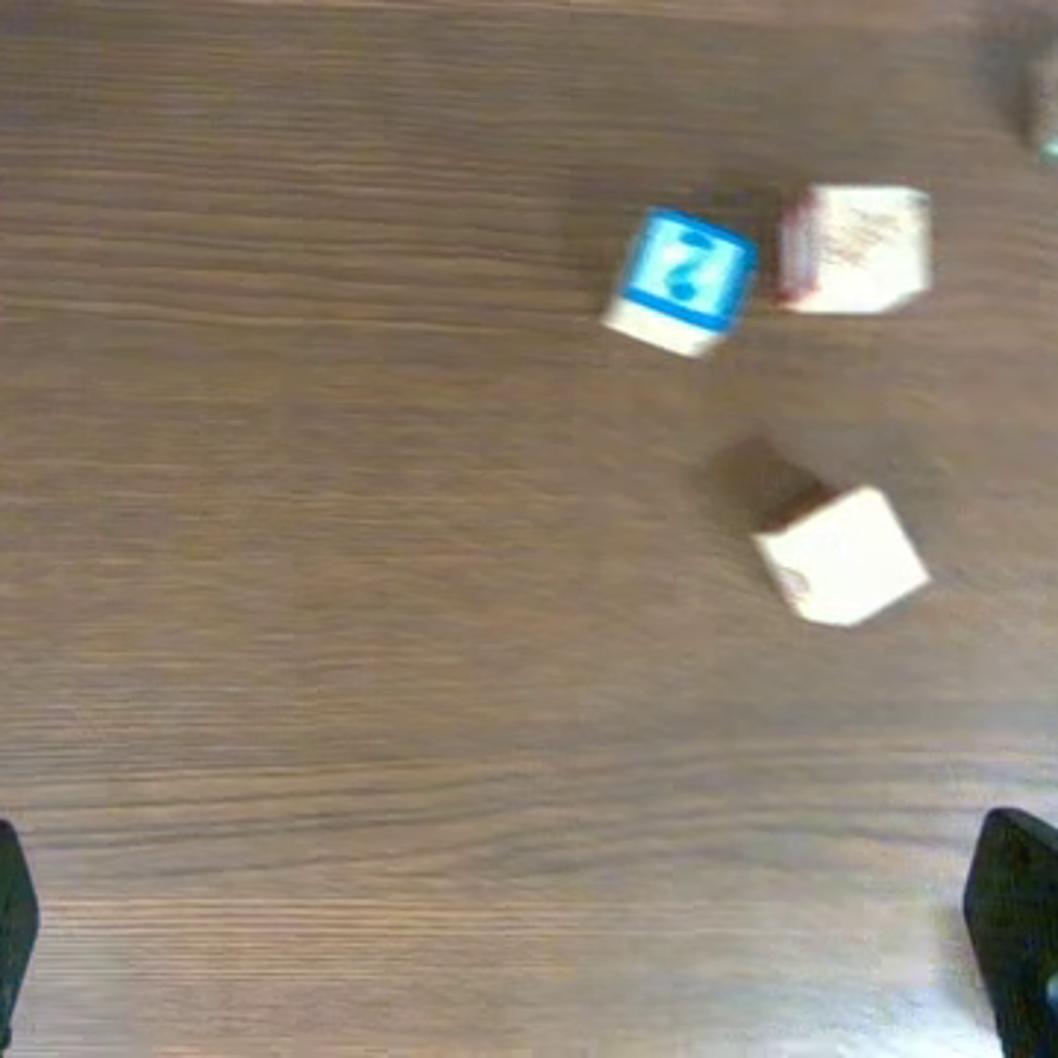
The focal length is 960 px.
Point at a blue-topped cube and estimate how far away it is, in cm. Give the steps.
Pixel: (677, 298)
Edge pixels: (626, 262), (738, 307)
Size in the image = sqrt((738 - 626)**2 + (307 - 262)**2) = 121 px
Actual size ~ 3.5 cm
Distance from the camera = focal length * actual size / size in the image = 960 * 3.5 / 121 = 27.8 cm
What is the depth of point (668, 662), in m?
0.301
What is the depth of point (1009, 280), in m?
0.312
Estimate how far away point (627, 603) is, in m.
0.301
